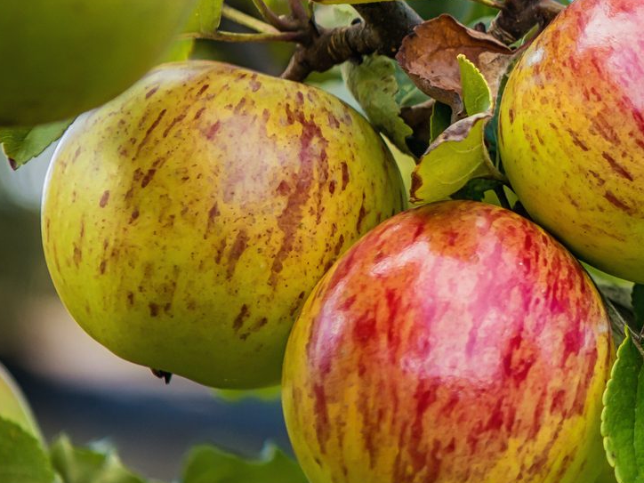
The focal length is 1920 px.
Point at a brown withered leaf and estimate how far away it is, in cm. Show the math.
Location: (445, 56)
Edge pixels: (396, 56), (511, 58)
Apparent size = √((511 - 396)² + (58 - 56)²) = 115 px
True size ≈ 2.3 cm
Distance from the camera = focal length × true size / apparent size = 1920 × 2.3 / 115 = 38.4 cm
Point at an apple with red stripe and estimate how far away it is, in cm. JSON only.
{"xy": [451, 382], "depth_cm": 35.7}
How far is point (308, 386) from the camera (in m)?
0.366
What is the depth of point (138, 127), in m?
0.380
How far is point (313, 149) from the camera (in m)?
0.383
